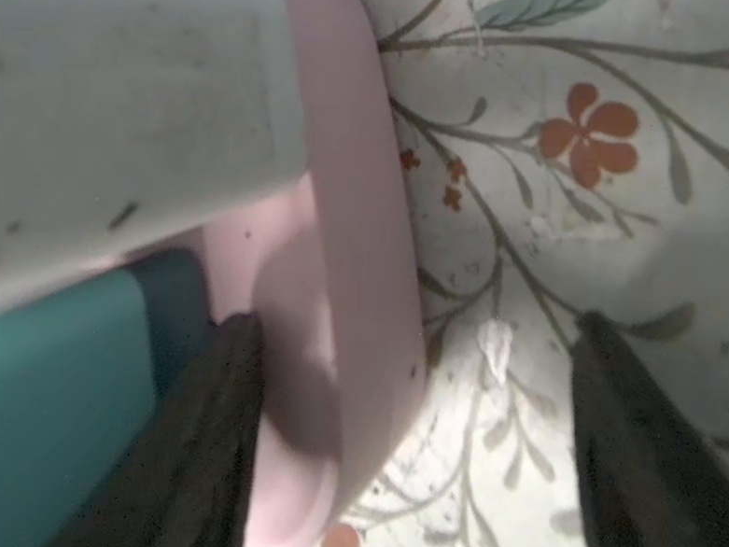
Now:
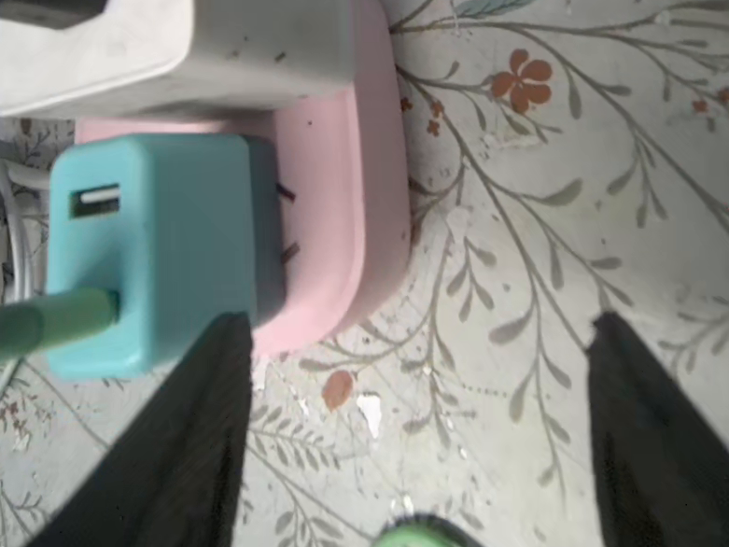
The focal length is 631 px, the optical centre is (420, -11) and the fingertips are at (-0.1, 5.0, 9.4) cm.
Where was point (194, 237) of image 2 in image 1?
out of view
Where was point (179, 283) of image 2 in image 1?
out of view
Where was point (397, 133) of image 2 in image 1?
[397, 204]
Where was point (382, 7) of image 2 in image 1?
[366, 13]
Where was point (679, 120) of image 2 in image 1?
out of view
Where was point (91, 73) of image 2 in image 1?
out of view
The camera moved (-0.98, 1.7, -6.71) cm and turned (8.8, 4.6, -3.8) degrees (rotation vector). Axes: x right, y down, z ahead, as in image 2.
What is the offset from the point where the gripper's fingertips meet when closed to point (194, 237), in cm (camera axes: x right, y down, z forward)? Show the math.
Match in image 1: out of view, so can't triangulate
Depth by eye ≈ 12.6 cm
Right of the camera ≈ -4.5 cm
Down from the camera ≈ 4.6 cm
Offset = (right, down, depth) − fingertips = (-4.5, 4.6, 12.6) − (-0.1, 5.0, 9.4) = (-4.4, -0.4, 3.2) cm
If I closed now, would that point be between the fingertips? no
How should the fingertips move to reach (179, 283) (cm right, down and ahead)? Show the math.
Match in image 1: out of view, so can't triangulate
Depth by eye ≈ 11.9 cm
Right of the camera ≈ -4.5 cm
Down from the camera ≈ 5.2 cm
Offset = (right, down, depth) − fingertips = (-4.5, 5.2, 11.9) − (-0.1, 5.0, 9.4) = (-4.4, 0.2, 2.5) cm
If I closed now, would that point be between the fingertips? no
